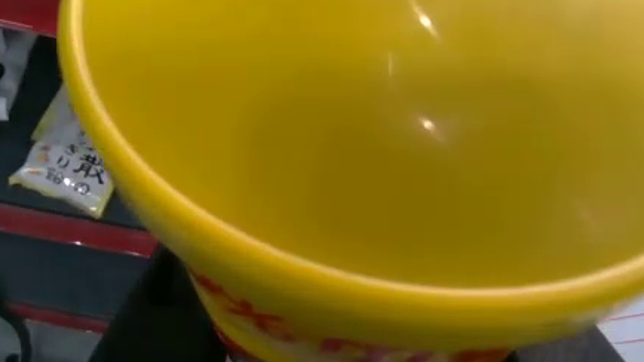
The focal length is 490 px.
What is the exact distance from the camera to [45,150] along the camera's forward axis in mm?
632

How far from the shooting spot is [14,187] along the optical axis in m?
0.63

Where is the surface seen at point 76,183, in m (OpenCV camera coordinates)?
(-0.329, 0.003, 0.627)

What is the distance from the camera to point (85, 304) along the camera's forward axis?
0.95 metres

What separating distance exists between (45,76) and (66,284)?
17.90 inches

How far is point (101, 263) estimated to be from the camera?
3.215 feet

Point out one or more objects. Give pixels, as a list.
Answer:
- yellow-lidded chip canister [413, 104]

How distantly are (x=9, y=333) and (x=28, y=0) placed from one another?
3.247 ft

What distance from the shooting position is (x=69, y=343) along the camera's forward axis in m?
1.03

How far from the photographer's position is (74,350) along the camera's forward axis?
3.364 ft

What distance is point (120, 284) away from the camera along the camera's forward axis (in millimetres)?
971

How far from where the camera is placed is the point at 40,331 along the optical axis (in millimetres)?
1026

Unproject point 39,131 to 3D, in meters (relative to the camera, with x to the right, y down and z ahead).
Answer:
(-0.398, -0.070, 0.654)
